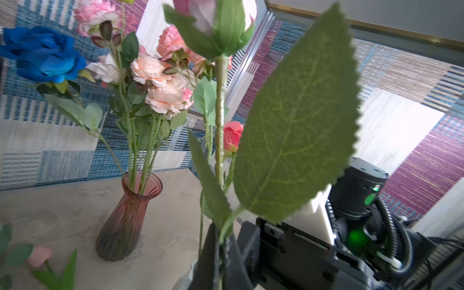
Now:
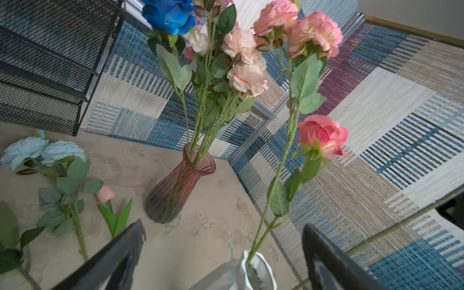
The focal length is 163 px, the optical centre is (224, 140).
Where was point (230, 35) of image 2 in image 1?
[135, 63]
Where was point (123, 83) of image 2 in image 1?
[37, 124]
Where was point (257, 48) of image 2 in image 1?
[164, 72]
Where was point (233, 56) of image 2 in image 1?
[143, 82]
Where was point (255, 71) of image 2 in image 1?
[170, 92]
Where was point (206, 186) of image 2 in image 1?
[168, 202]
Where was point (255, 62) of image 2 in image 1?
[170, 83]
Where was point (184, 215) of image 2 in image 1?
[147, 240]
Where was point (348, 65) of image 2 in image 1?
[271, 58]
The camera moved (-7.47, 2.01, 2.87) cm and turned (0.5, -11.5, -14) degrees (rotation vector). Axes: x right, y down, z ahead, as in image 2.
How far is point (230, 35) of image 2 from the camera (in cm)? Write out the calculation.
Same point in image 1: (135, 63)
Lens distortion: small, but non-square pixels can throw off triangulation
Depth ≈ 28.8 cm
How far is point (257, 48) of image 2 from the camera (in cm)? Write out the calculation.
Same point in image 1: (164, 72)
Lens distortion: small, but non-square pixels can throw off triangulation
Depth ≈ 28.3 cm
